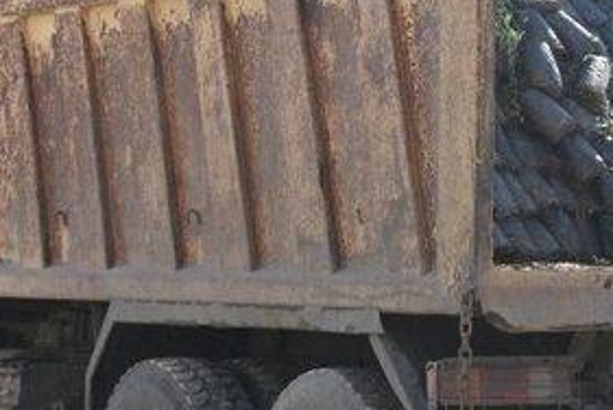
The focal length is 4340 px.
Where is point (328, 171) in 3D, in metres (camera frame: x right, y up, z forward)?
(0.08, 0.12, 15.25)

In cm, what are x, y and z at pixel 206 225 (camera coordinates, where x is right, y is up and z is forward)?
(-38, -8, 1647)

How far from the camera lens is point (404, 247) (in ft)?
47.0

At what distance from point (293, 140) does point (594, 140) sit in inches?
50.1

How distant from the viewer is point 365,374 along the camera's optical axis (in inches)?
584

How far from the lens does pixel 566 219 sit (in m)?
14.4

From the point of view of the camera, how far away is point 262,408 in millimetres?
16410

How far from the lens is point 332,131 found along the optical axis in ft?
49.8

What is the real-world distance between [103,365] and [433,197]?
387 centimetres

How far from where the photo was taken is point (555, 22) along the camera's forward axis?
15.1 m

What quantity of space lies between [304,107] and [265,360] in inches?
67.3

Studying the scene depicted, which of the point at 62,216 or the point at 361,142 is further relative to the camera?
the point at 62,216

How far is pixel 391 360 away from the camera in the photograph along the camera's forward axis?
47.0ft

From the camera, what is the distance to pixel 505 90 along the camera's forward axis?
14569 mm

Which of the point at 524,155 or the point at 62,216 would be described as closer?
the point at 524,155

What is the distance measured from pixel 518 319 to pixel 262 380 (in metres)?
3.06

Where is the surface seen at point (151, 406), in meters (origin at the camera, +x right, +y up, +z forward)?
(-0.60, -0.78, 16.83)

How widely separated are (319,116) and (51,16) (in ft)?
10.6

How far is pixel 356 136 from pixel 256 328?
1.57 m

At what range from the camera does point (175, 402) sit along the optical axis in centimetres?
1650
